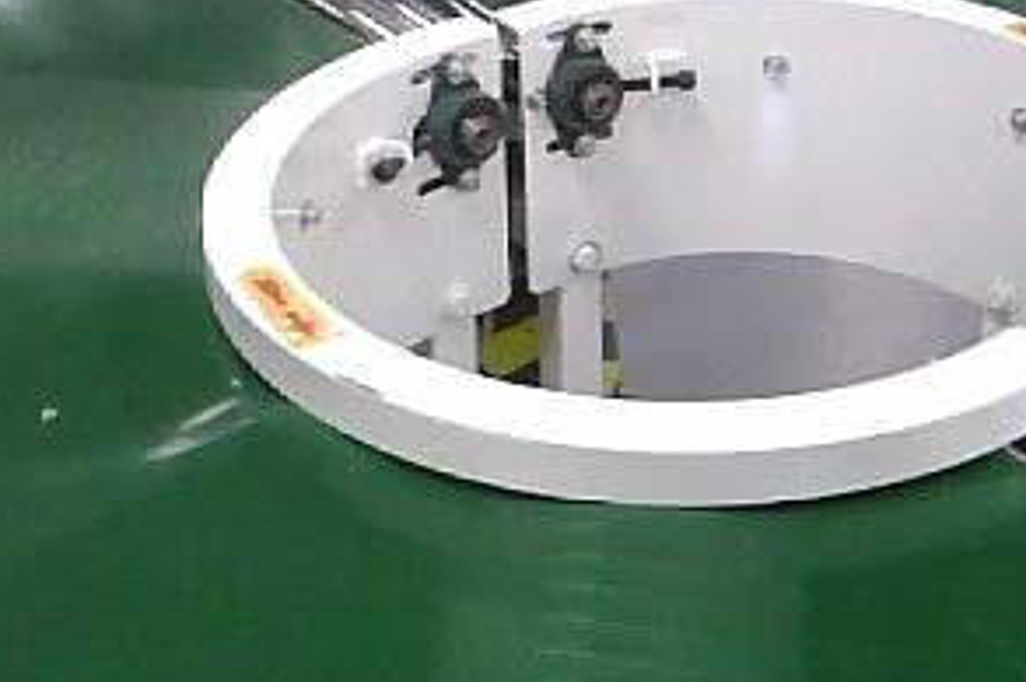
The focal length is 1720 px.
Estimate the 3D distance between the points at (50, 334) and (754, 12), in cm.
59.2
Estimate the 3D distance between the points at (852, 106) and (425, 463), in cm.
59.8
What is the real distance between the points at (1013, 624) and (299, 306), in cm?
40.1
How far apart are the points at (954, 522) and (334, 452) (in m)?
0.306
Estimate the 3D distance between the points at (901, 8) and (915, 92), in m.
0.065
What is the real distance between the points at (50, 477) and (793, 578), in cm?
37.7
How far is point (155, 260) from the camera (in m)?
1.021
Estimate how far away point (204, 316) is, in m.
0.975
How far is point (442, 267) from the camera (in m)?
1.289
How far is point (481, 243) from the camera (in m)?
1.311
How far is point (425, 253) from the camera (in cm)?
127.1
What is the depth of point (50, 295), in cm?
100.2
